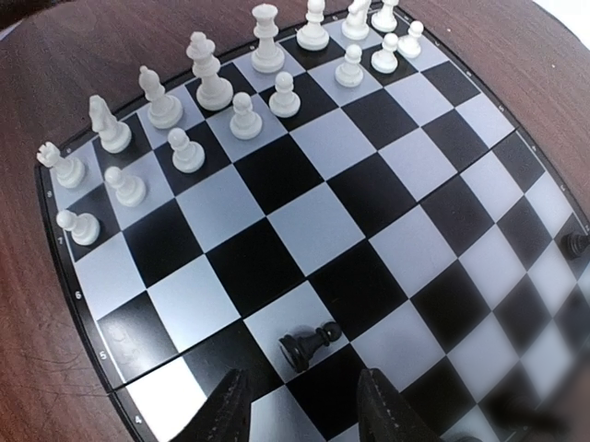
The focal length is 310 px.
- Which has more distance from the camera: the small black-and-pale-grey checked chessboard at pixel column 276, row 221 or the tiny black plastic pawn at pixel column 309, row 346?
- the small black-and-pale-grey checked chessboard
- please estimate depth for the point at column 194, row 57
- 12 cm
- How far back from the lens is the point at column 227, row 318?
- 12 cm
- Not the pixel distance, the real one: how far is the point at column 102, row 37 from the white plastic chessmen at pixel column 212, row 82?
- 17 cm
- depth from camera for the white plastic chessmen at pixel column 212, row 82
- 14 cm
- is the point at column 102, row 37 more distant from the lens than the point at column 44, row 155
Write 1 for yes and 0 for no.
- 1
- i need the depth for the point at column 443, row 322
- 12 cm
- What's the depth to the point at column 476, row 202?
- 14 cm
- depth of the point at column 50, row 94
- 18 cm
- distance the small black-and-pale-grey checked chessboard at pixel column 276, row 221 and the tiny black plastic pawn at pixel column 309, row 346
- 5 cm
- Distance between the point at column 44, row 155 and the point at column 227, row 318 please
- 12 cm
